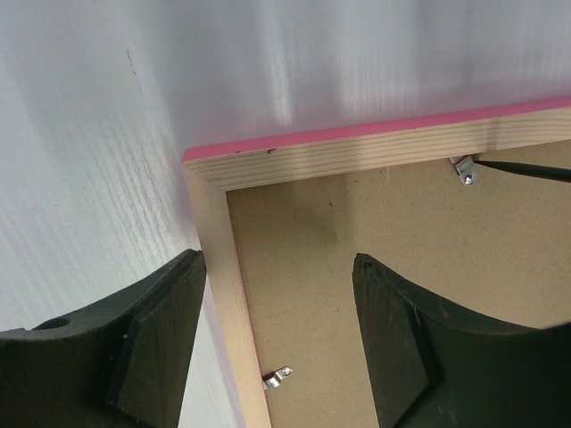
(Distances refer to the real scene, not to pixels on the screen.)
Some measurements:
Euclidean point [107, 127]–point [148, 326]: 8.7 centimetres
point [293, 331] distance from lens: 17.7 centimetres
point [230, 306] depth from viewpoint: 15.3 centimetres
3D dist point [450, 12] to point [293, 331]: 15.8 centimetres
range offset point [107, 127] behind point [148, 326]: 4.9 centimetres
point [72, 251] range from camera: 15.4 centimetres
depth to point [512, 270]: 18.1 centimetres
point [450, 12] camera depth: 13.9 centimetres
